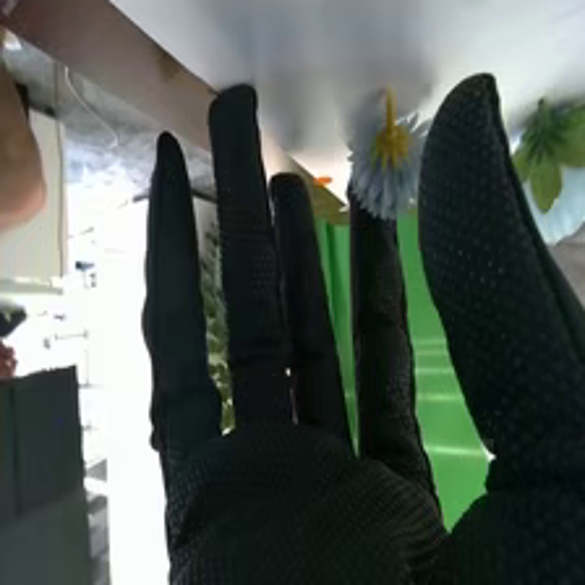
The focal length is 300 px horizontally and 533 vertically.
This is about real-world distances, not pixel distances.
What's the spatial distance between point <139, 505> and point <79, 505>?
200 cm.
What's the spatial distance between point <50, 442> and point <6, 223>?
41 cm.
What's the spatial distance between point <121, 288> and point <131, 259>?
16 cm.
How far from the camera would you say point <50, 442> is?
56 cm.
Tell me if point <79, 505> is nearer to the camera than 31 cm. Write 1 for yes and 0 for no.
0
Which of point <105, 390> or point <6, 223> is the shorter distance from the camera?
Point <6, 223>.
